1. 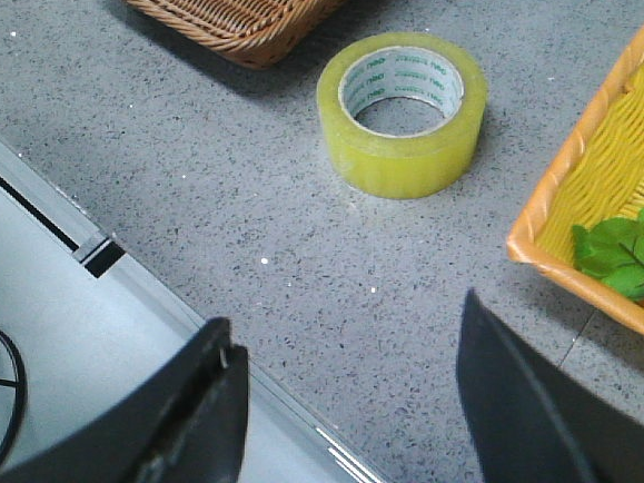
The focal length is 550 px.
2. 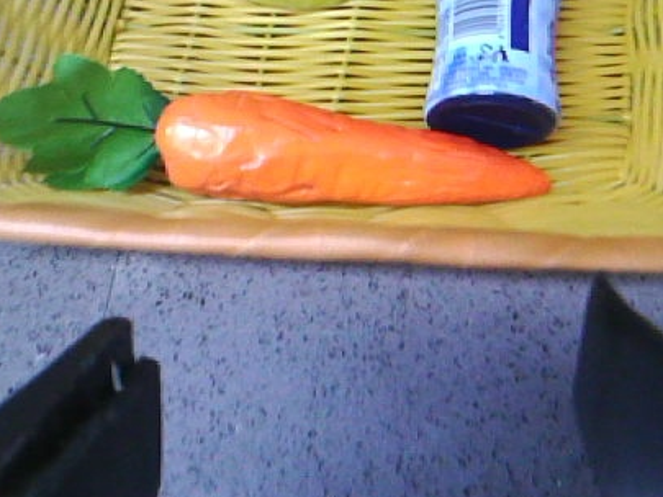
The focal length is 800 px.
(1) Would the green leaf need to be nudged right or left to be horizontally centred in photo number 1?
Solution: left
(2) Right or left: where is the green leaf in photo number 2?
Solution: left
